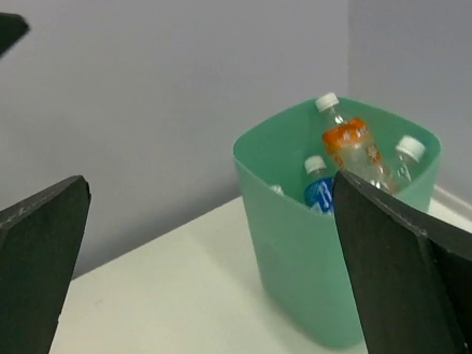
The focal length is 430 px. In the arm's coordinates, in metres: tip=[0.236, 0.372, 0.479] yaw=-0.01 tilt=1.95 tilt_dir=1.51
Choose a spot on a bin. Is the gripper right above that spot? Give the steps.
Bin: pixel (298, 244)
Going straight down, the gripper lands: below the image
Gap right in the image ~ 0.049 m
Gap up in the image ~ 0.211 m
Image right, in the arm's axes = (cos(yaw), sin(yaw)) = (cos(-0.01), sin(-0.01)) = (1.000, -0.010)
Image up, in the arm's axes = (-sin(yaw), cos(yaw)) = (0.010, 1.000)
Move = gap right * image right + gap up * image up = 0.049 * (1.000, -0.010) + 0.211 * (0.010, 1.000) = (0.051, 0.211) m
Goal = tip + move = (0.236, 0.372) + (0.051, 0.211) = (0.287, 0.583) m
Length of the move = sqrt(0.051**2 + 0.211**2) = 0.217 m
Lined up (within 0.02 m)? 0.217 >= 0.02, so no
